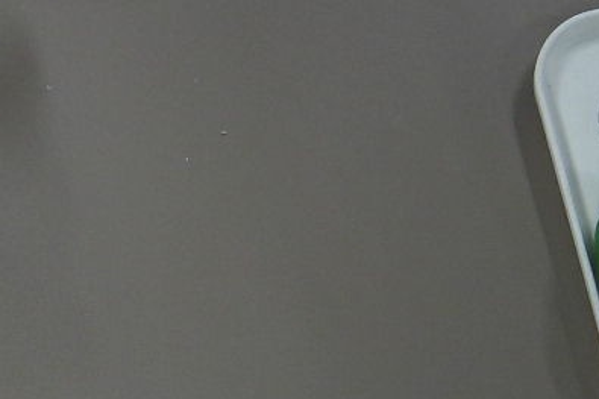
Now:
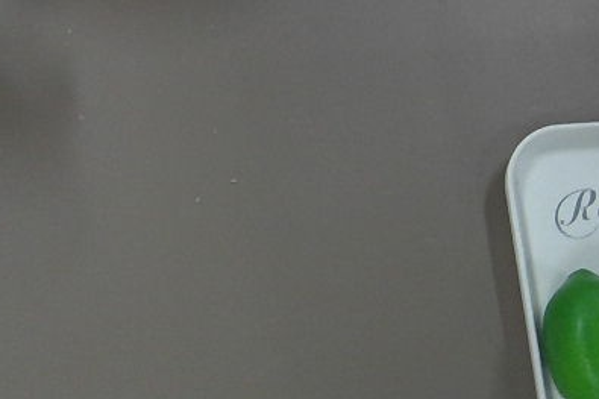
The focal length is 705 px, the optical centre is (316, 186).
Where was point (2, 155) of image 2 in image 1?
out of view
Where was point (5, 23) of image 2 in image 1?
out of view
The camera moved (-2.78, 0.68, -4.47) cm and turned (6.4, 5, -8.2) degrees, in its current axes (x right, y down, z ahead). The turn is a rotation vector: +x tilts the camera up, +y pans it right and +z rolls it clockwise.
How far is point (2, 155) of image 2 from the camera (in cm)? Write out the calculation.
In image 1: out of view, so can't triangulate
Estimated depth: about 37.3 cm
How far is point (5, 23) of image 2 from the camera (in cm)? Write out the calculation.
In image 1: out of view, so can't triangulate
Estimated depth: about 39.2 cm
